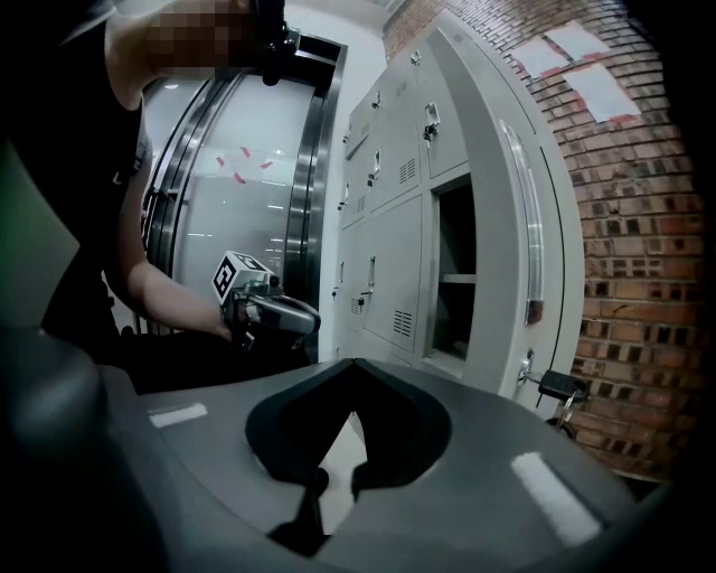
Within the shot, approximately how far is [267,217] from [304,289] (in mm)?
519

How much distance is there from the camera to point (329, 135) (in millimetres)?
927

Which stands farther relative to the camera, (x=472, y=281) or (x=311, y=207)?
(x=311, y=207)

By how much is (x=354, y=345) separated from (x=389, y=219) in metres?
0.522

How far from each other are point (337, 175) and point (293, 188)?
293 mm

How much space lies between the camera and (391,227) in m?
0.531

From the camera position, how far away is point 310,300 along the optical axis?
0.899 metres

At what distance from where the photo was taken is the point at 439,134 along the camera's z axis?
1.147 feet

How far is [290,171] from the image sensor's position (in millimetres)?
968

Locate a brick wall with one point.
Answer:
(633, 246)

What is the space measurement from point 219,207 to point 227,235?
202mm

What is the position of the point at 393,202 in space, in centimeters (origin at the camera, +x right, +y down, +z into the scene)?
(11.7, -27.0, 52.5)

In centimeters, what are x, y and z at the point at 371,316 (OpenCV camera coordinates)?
(5.0, 11.9, 60.0)

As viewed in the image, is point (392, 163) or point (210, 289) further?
point (210, 289)

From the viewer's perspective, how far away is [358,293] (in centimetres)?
69.9

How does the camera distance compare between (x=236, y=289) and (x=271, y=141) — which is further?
(x=271, y=141)

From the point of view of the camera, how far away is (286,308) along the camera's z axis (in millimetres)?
221

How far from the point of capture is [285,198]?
970mm
